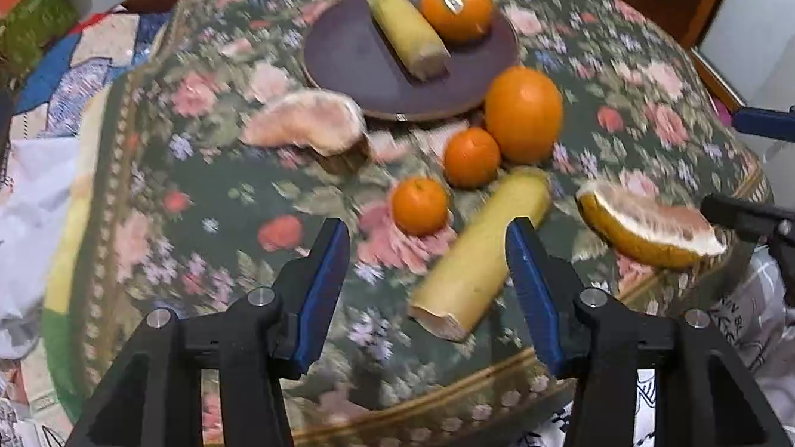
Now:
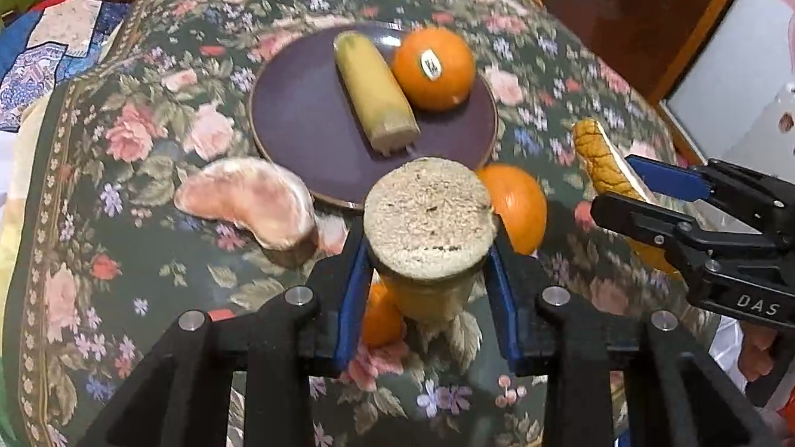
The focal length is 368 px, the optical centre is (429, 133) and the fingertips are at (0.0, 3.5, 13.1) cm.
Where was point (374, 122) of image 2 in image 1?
[410, 52]
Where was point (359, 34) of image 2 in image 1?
out of view
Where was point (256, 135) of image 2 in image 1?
[309, 76]
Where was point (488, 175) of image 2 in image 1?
[505, 75]
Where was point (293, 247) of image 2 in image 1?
[350, 150]
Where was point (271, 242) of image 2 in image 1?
[330, 147]
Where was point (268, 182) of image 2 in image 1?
[325, 103]
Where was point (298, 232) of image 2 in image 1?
[353, 136]
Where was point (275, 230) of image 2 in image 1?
[333, 137]
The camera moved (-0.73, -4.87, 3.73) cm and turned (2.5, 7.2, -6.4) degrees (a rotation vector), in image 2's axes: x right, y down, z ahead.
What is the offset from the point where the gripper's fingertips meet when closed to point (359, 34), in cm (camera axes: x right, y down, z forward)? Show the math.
Match in image 1: out of view, so can't triangulate
Estimated depth ≈ 29.9 cm
Right of the camera ≈ -5.9 cm
Down from the camera ≈ -8.3 cm
Offset = (right, down, depth) − fingertips = (-5.9, -8.3, 29.9) − (0.0, 3.5, 13.1) = (-5.9, -11.8, 16.8) cm
Between the fingers? no
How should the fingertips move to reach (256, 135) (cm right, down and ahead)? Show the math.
Match in image 1: (309, 76)
Lens distortion: too large to triangulate
Estimated depth ≈ 23.3 cm
Right of the camera ≈ -11.9 cm
Down from the camera ≈ 0.1 cm
Offset = (right, down, depth) − fingertips = (-11.9, 0.1, 23.3) − (0.0, 3.5, 13.1) = (-11.9, -3.4, 10.2) cm
Between the fingers? no
